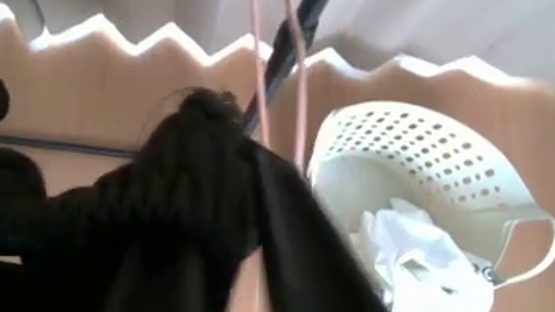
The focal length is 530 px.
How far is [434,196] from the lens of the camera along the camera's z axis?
1.280 meters

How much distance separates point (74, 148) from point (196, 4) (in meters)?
0.437

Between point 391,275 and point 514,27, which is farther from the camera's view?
point 514,27

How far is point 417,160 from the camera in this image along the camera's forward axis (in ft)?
4.122

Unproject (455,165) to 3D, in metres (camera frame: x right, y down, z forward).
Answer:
(0.368, 0.021, 1.193)

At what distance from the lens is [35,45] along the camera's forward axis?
1261 millimetres

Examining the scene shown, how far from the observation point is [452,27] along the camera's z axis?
4.153 ft

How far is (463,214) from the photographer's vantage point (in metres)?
1.202

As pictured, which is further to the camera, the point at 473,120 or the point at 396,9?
the point at 473,120

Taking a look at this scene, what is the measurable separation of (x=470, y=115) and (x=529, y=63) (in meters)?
0.178

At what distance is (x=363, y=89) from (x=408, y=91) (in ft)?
0.394

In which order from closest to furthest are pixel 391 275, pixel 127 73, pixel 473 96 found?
pixel 391 275, pixel 127 73, pixel 473 96

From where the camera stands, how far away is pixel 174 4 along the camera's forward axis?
1.250 m

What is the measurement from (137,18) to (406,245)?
0.760m

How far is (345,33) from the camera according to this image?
1.333 m

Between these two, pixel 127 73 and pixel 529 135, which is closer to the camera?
pixel 127 73

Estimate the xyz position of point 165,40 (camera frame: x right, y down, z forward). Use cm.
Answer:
(-28.7, -29.6, 135.3)

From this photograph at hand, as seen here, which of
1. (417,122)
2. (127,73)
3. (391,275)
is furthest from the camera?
(127,73)

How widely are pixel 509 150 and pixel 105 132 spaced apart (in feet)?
3.411

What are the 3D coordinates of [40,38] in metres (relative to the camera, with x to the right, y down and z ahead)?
(-0.578, -0.291, 1.246)

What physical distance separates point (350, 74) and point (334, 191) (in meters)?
0.341

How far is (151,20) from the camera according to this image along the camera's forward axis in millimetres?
1258

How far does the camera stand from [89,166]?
47.90 inches
